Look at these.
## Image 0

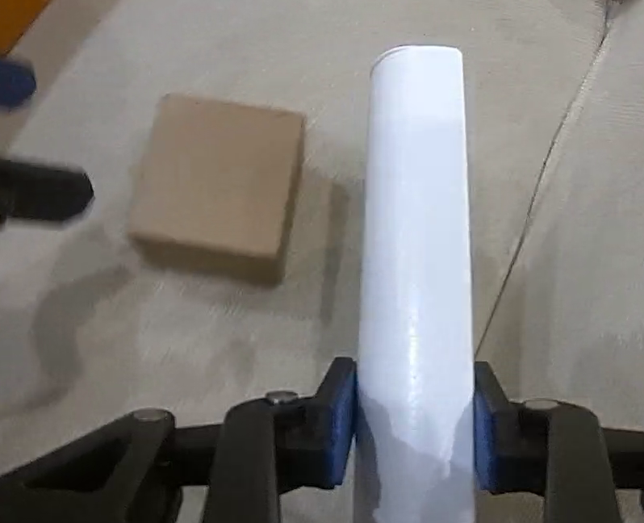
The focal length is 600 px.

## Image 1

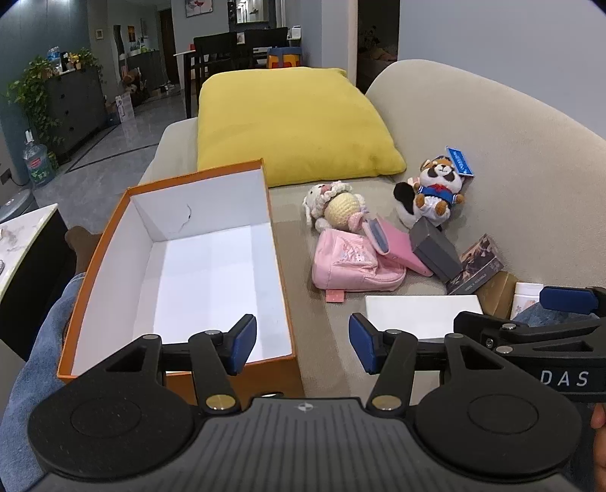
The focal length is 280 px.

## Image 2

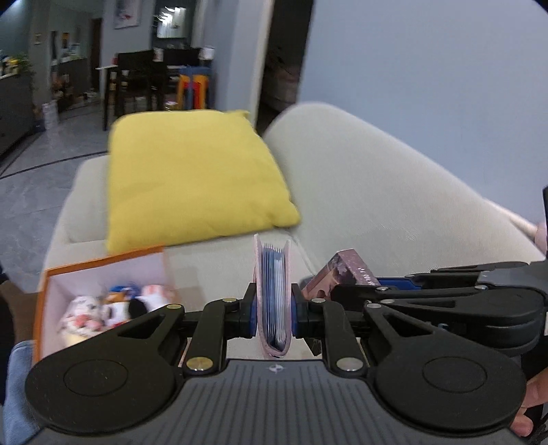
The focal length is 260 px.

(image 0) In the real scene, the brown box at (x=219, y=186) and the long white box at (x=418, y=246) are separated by 11.4cm, point to point.
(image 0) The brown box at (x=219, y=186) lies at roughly 22.7cm from the camera.
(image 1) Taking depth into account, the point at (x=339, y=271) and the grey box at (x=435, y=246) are 11.8cm apart.
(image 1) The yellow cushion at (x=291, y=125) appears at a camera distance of 53.1cm.
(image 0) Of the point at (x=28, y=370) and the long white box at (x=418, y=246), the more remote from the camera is the point at (x=28, y=370).
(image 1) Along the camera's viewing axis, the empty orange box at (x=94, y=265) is 23.5cm out.
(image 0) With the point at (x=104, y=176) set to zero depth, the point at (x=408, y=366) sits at -15.9cm.
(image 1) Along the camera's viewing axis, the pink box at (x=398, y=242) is 32.0cm out.
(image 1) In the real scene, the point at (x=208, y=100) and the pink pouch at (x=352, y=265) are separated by 50.3cm, point to point.
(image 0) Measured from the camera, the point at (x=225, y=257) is 23.4cm away.
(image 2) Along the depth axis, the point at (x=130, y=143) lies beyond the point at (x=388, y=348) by 46.9cm.
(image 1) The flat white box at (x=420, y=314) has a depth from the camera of 27.5cm.
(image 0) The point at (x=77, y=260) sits 27.1cm from the camera.
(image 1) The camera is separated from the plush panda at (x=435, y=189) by 35.1cm.
